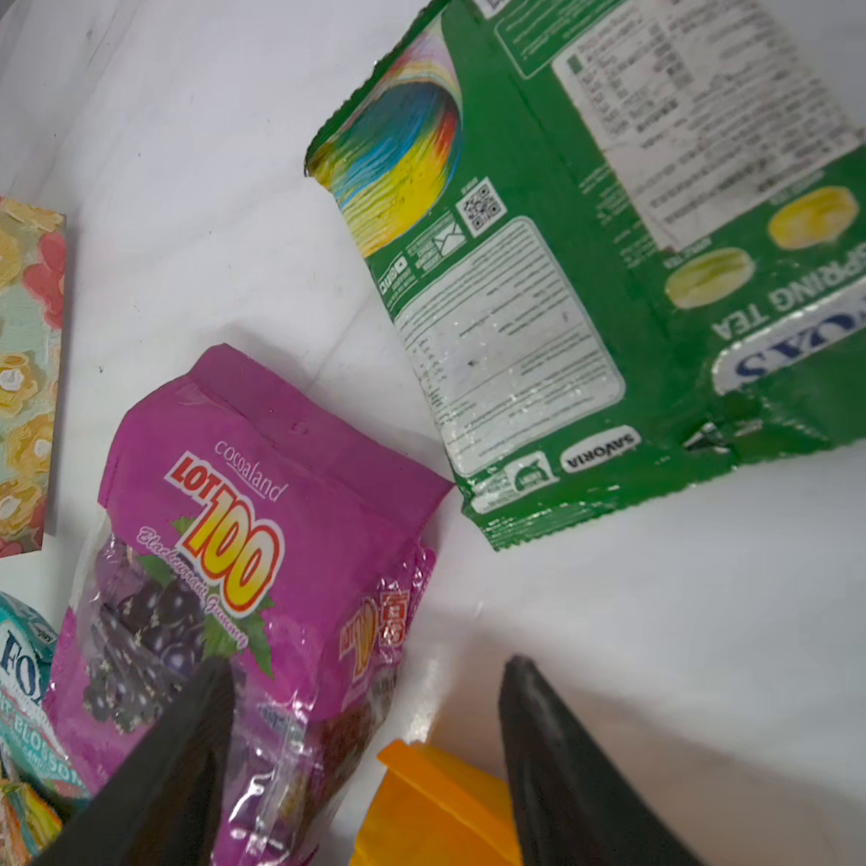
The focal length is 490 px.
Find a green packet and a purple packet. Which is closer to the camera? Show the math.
Green packet: pixel (678, 297), depth ≈ 12.5 cm
Purple packet: pixel (256, 558), depth ≈ 16.2 cm
Depths: 12.5 < 16.2
Closer: green packet
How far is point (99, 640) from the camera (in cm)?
19.1
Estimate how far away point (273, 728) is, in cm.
15.3
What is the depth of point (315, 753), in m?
0.15
